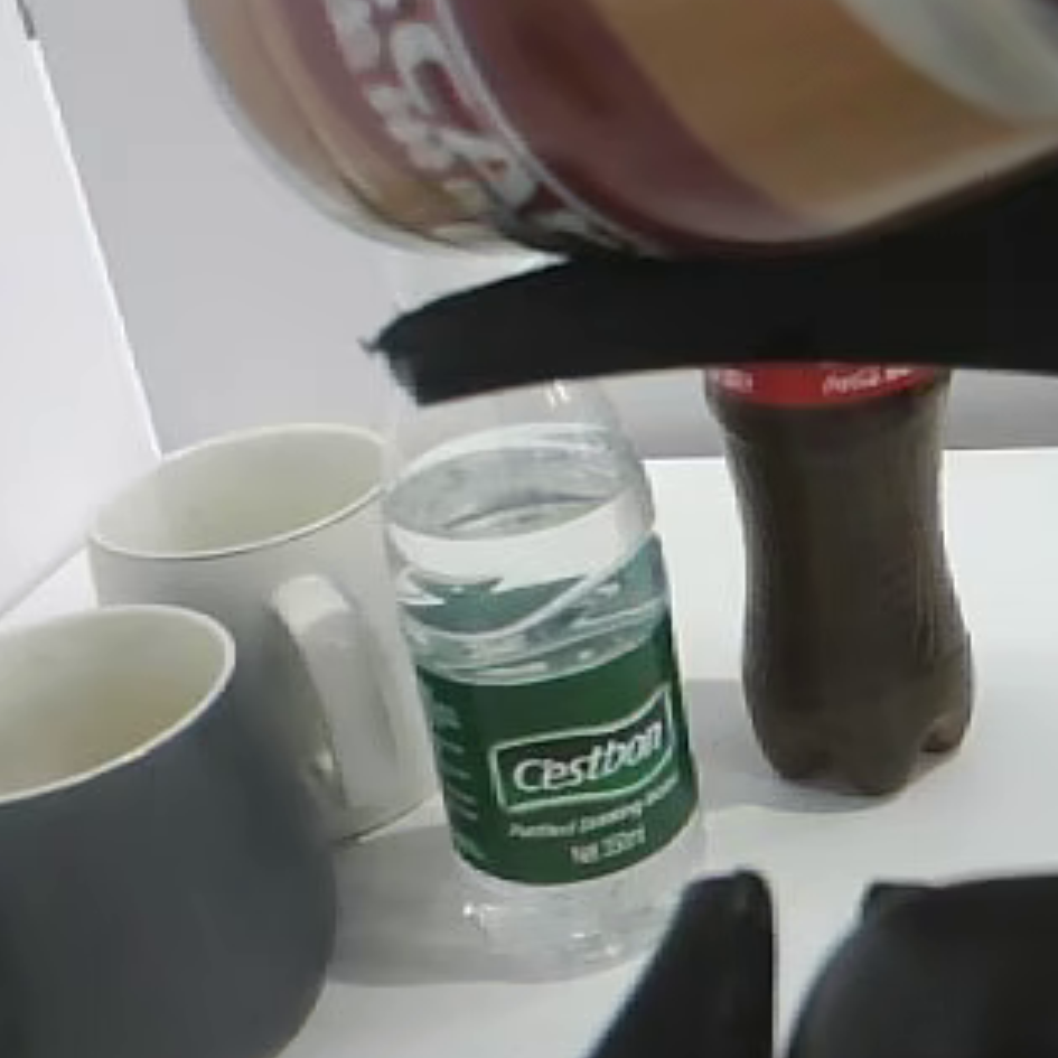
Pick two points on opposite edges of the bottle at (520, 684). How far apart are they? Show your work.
Real size ~ 5.5 cm
Endpoints: (424, 700), (673, 660)
Size in the image = sqrt((673 - 424)**2 + (700 - 660)**2) = 252 px
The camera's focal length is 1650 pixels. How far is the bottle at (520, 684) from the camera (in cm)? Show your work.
Distance from the camera = focal length * real size / size in the image = 1650 * 5.5 / 252 = 36.0 cm
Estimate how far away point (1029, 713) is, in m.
0.462
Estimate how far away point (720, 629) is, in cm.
52.4
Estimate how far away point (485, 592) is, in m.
0.343
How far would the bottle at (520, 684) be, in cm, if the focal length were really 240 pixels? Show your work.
Distance from the camera = focal length * real size / size in the image = 240 * 5.5 / 252 = 5.2 cm
